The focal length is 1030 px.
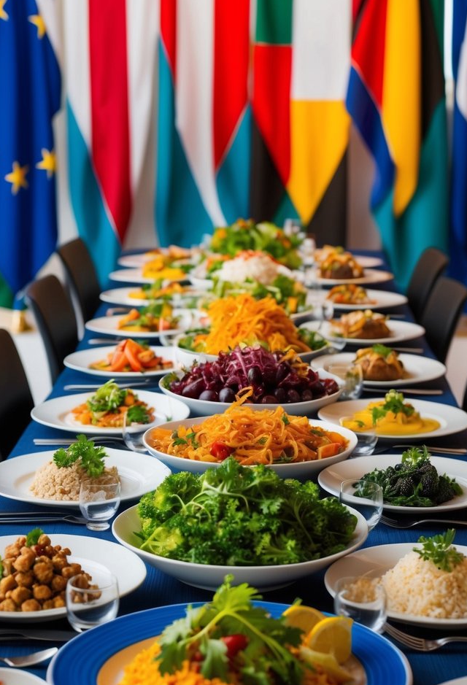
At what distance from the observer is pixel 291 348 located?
238 cm

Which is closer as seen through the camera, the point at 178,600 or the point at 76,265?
the point at 178,600

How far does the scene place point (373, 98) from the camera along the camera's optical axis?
5.96 meters

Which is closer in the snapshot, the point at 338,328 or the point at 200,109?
the point at 338,328

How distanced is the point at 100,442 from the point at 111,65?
420cm

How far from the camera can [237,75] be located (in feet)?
19.7

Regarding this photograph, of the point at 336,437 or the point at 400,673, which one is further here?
the point at 336,437

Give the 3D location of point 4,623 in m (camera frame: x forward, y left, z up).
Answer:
(1.43, 0.32, -0.39)

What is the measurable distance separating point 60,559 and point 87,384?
4.19 ft

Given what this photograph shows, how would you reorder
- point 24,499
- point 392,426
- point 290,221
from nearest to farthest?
point 24,499 → point 392,426 → point 290,221

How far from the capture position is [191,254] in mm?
4621

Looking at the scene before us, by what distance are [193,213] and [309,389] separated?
4028 millimetres

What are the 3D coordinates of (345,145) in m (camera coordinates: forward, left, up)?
(6.02, -0.66, 1.15)

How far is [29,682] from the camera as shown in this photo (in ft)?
3.77

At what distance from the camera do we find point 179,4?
5.95 m

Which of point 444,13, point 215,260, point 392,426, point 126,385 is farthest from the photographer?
point 444,13

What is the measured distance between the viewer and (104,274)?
6.28m

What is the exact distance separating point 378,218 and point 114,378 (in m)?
3.60

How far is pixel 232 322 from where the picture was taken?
8.65 ft

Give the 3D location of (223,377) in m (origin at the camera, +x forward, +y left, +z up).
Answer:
(2.30, 0.02, -0.08)

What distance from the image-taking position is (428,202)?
5.98m

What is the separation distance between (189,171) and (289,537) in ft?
16.0

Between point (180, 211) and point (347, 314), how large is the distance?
3064 millimetres
